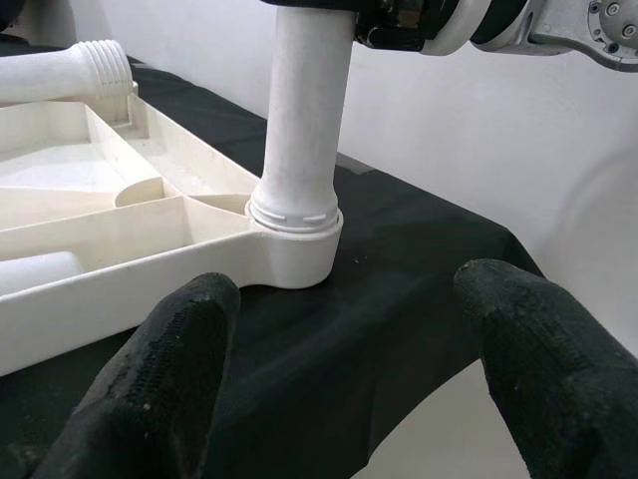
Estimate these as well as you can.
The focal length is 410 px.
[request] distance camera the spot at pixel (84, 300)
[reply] 17.8cm.
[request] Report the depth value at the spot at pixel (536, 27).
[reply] 21.2cm.
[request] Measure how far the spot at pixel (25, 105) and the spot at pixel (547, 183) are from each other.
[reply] 47.2cm.
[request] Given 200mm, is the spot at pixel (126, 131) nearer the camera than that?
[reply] No.
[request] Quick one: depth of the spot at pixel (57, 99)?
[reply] 37.1cm.
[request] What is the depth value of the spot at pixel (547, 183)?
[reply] 38.4cm.
